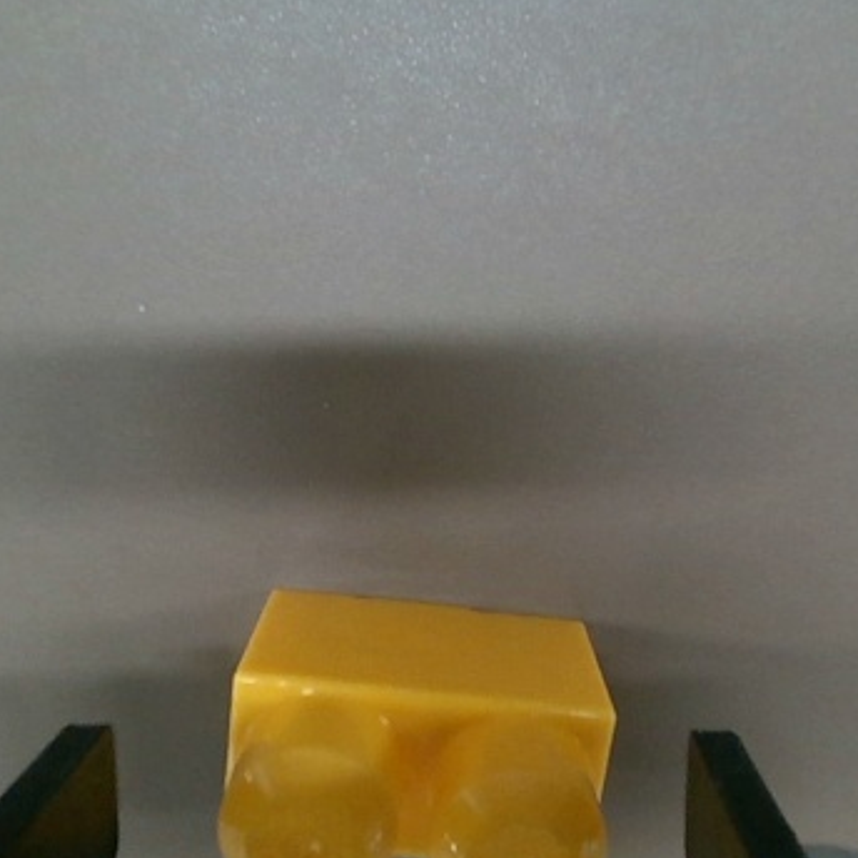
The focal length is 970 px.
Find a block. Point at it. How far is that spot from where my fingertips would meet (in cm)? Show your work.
Where the fingertips would meet: pixel (406, 750), depth ≈ 16.4 cm
Block: pixel (435, 734), depth ≈ 15.5 cm
Forward = object depth - fingertip depth = 15.5 - 16.4 = -0.9 cm
Right of the fingertips ≈ 0.5 cm
Down from the fingertips ≈ -0.6 cm
Straight-line distance = √(forward² + right² + down²) = √((-0.9)² + 0.5² + (-0.6)²) = 1.2 cm
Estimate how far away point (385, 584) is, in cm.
18.7
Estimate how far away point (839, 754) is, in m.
0.20
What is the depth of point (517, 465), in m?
0.18
